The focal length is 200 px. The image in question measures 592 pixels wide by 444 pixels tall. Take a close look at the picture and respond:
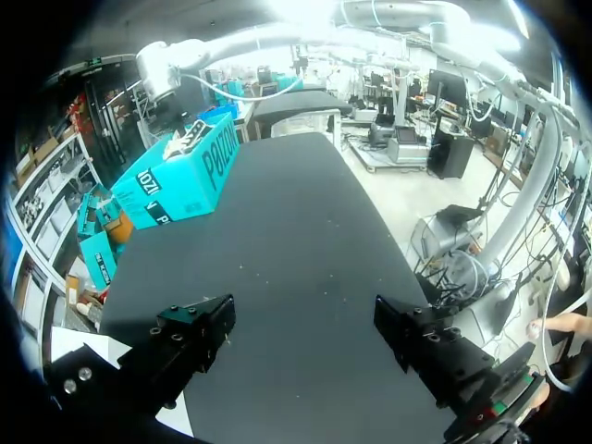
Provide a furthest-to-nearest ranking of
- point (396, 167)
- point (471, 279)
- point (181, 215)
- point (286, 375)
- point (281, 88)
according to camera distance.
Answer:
point (281, 88) → point (396, 167) → point (471, 279) → point (181, 215) → point (286, 375)

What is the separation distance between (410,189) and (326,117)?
39.53 inches

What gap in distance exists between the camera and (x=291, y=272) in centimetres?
31.1

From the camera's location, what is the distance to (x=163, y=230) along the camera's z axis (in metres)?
0.403

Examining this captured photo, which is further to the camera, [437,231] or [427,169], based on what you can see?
[427,169]

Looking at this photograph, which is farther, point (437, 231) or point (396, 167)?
point (396, 167)

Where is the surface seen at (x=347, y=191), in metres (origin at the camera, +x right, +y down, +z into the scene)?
(0.095, -0.090, 0.445)

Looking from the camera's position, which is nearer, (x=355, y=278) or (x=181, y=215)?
(x=355, y=278)

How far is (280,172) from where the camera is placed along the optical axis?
526 millimetres

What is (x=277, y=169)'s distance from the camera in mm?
539

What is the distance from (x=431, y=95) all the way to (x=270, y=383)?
2570mm

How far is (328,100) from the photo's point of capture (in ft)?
4.367

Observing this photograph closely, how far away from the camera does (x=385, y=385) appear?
17.9 centimetres

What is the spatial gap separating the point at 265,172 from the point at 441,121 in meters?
2.094

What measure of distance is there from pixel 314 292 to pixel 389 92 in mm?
3283

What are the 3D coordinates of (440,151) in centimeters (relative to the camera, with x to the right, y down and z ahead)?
(141.6, -83.9, 158.9)

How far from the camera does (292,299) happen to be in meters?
0.279

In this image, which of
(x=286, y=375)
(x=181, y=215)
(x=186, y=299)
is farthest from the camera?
(x=181, y=215)

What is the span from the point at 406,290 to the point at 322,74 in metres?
5.345

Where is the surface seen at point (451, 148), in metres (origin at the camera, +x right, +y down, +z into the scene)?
(1.469, -0.832, 1.448)

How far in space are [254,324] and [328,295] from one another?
118 millimetres

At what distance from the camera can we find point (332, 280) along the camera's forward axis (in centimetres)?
29.6

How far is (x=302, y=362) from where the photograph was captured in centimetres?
21.4
